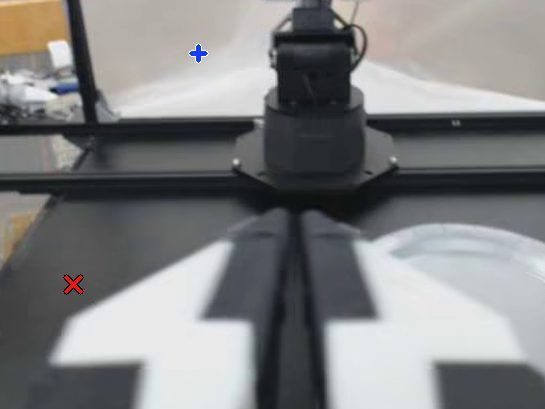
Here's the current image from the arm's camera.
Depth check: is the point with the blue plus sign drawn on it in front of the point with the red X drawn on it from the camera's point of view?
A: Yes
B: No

B

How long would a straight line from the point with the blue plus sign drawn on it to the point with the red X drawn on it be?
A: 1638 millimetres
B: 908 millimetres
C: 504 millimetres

C

